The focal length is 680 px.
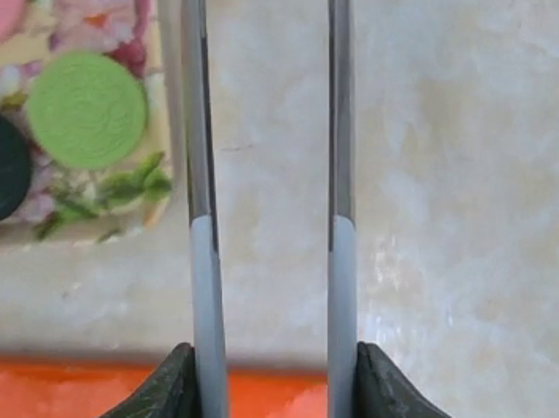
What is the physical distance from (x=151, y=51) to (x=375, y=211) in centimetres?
11.1

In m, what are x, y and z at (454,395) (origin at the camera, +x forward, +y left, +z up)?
(0.298, -0.079, -0.084)

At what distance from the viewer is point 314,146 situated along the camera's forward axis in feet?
0.943

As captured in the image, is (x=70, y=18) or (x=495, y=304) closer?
(x=70, y=18)

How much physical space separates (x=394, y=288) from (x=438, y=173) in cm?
5.3

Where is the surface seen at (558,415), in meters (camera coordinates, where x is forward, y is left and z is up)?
(0.302, -0.129, -0.095)

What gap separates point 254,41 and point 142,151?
0.209 ft

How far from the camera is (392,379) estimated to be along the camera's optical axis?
0.117 metres

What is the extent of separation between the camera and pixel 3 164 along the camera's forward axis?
0.858 feet

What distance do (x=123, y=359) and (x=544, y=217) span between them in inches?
7.57

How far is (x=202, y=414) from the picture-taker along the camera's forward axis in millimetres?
124

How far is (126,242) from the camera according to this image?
0.283 metres

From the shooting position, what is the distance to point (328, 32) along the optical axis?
11.25 inches

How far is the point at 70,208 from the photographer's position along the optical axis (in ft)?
0.913

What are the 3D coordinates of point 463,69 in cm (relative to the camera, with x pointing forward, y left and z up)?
(29.1, -7.8, 5.9)

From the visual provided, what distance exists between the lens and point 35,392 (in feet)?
0.926

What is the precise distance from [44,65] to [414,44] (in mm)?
149

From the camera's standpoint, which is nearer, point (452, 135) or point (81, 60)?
point (81, 60)

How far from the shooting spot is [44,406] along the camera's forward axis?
11.14 inches

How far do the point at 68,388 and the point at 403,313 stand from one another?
5.77 inches
